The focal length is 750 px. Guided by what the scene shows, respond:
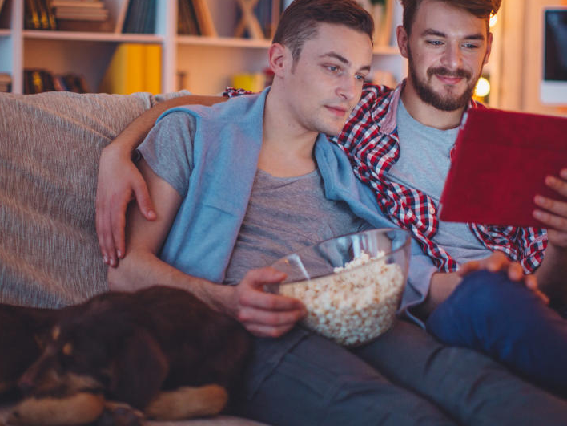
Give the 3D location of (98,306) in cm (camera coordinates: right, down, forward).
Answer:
(-27, 14, 110)

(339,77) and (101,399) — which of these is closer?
(101,399)

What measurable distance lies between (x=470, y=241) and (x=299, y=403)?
0.70 meters

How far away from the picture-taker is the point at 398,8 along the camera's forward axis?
4166mm

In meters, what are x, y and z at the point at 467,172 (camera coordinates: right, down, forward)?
(0.32, -0.07, 1.29)

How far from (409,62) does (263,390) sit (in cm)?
102

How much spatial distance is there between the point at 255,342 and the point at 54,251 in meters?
0.50

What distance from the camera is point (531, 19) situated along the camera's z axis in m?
4.65

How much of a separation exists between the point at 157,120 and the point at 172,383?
0.66 m

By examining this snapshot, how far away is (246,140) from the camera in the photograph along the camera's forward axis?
1611 mm

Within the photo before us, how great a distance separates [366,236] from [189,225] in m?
0.36

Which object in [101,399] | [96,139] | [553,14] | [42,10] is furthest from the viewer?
[553,14]

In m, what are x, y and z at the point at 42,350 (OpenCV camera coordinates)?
(-0.38, 0.22, 1.20)

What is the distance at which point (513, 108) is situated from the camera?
4.76m

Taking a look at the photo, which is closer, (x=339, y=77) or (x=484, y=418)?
(x=484, y=418)

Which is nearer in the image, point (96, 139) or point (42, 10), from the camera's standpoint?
point (96, 139)

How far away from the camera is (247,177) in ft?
5.12

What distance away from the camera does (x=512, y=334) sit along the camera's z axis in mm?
1197

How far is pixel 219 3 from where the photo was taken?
3.94 m

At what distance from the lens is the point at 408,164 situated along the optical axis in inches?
69.4

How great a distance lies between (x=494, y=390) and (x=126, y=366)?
0.54 metres

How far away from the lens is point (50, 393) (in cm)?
105

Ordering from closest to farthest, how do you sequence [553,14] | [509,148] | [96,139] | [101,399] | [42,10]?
[101,399] < [509,148] < [96,139] < [42,10] < [553,14]
